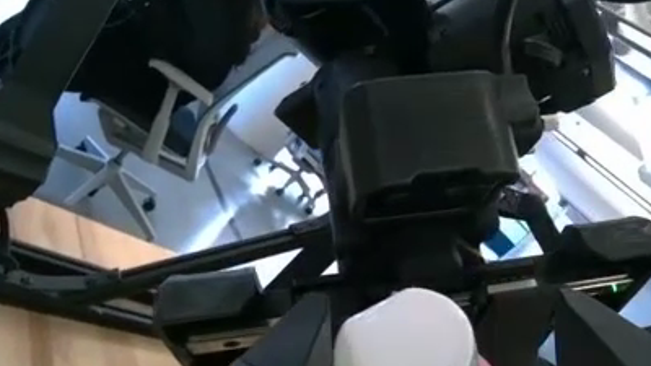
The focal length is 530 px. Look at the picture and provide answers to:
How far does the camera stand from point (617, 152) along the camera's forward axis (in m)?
4.721

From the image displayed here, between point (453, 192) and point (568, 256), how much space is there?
2.32 inches

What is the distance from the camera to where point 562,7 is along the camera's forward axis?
20.1 cm

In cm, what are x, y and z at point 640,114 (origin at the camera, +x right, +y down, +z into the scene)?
(266.1, -58.9, 422.8)

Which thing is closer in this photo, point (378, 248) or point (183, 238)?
point (378, 248)

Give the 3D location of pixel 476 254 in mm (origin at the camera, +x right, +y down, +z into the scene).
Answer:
(56, 26, 189)

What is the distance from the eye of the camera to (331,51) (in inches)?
10.31

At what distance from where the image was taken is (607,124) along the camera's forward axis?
465.3 cm

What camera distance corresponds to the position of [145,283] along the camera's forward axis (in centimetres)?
57.1

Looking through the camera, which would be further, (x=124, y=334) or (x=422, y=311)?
(x=124, y=334)

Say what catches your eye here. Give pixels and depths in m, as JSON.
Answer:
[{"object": "white cap", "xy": [407, 360], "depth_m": 0.088}]

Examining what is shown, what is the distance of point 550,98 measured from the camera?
0.218 m

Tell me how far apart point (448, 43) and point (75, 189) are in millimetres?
2333

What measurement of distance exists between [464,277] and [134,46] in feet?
6.632

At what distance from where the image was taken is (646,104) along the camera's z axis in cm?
391.5

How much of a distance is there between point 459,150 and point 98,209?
2.340 m

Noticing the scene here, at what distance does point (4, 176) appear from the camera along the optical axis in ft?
1.418
